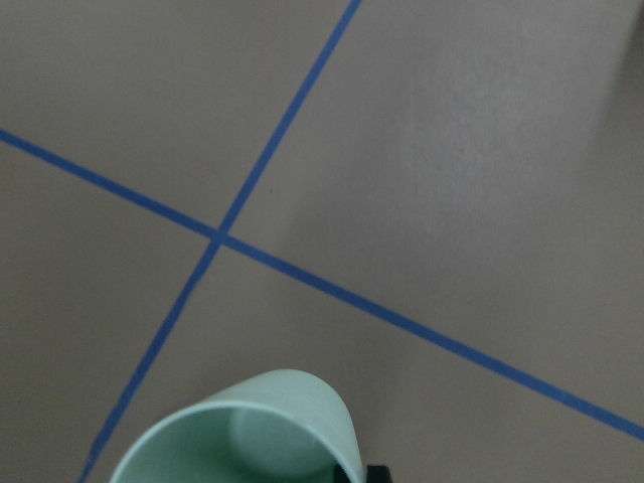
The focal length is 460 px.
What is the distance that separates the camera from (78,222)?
40.8cm

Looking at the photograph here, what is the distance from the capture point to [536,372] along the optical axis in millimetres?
369

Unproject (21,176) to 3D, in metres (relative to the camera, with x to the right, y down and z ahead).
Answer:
(-0.272, -0.057, 0.419)

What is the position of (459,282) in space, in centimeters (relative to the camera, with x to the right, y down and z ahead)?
(11.4, 3.5, 38.7)

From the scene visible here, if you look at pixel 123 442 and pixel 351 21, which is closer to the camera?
pixel 123 442

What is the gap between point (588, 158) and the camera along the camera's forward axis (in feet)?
1.34

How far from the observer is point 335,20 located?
0.45 metres

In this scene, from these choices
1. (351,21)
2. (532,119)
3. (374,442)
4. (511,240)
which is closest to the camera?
(374,442)

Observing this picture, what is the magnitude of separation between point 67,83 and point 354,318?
13.74 inches

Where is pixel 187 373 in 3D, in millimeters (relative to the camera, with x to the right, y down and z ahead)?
(-109, 109, 376)

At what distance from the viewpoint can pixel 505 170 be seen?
1.342 ft

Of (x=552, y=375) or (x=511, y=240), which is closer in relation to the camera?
(x=552, y=375)

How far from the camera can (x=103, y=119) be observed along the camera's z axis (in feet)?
1.41

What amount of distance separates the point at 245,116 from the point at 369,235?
160 mm

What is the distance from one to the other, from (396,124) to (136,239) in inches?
9.96

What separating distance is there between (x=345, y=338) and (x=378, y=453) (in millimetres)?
90

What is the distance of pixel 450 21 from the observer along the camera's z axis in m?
0.45

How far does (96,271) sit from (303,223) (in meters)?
0.18

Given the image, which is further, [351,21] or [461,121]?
[351,21]

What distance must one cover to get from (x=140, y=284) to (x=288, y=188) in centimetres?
15.0

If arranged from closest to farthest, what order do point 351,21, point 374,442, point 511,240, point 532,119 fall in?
point 374,442 < point 511,240 < point 532,119 < point 351,21

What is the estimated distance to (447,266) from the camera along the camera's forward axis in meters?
0.39

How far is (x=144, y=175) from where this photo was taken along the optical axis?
417mm
